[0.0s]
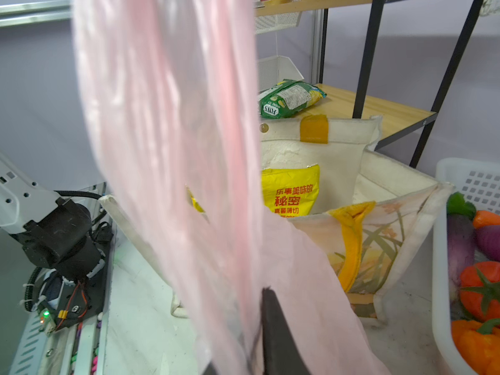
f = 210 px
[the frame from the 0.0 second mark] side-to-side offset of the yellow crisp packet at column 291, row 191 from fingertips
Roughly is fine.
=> right: 52 mm
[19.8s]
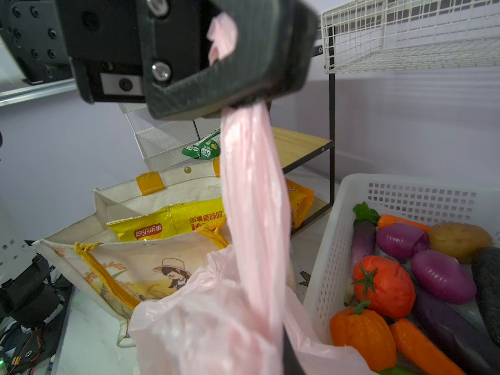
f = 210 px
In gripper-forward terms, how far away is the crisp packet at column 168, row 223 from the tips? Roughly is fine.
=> 199 mm
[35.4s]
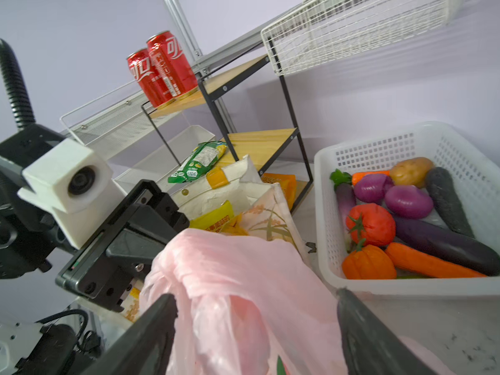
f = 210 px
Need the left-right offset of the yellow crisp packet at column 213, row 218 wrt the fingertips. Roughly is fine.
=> left: 67 mm
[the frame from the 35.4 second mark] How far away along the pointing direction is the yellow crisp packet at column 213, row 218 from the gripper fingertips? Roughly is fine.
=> 246 mm
